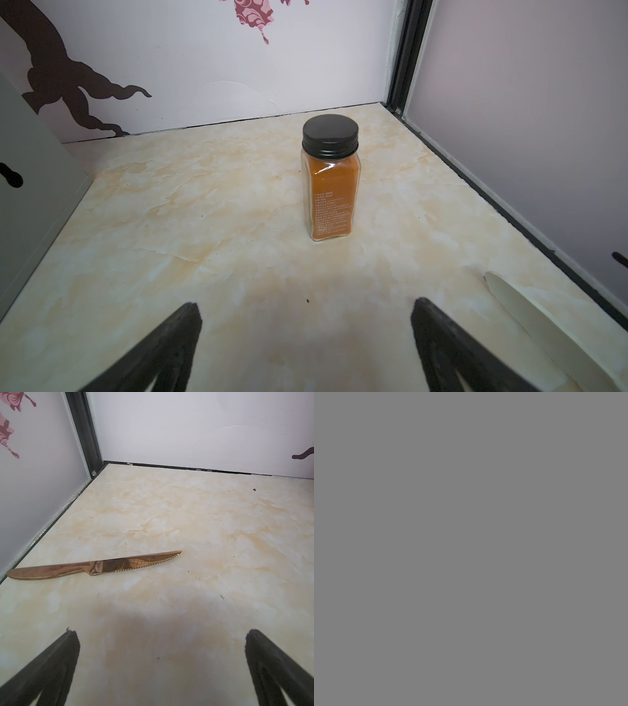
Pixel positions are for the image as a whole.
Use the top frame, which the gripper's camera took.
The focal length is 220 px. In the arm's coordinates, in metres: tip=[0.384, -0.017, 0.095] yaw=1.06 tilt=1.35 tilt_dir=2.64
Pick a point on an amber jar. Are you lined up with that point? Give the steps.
Amber jar: at (330, 183)
Spot straight below the gripper: (309, 369)
Error right in the image ≈ 0.021 m
Error up in the image ≈ 0.092 m
Image right, in the arm's axes = (cos(yaw), sin(yaw)) = (cos(1.06), sin(1.06)) = (0.489, 0.872)
Image up, in the arm's axes = (-sin(yaw), cos(yaw)) = (-0.872, 0.489)
Move = error right × image right + error up × image up = 0.021 × (0.489, 0.872) + 0.092 × (-0.872, 0.489) = (-0.070, 0.063) m
New position = tip + move = (0.384, -0.017) + (-0.070, 0.063) = (0.314, 0.046) m
Length of the move = √((-0.070)² + 0.063²) = 0.094 m
Lined up (within 0.02 m)? 0.094 ≥ 0.02, so no
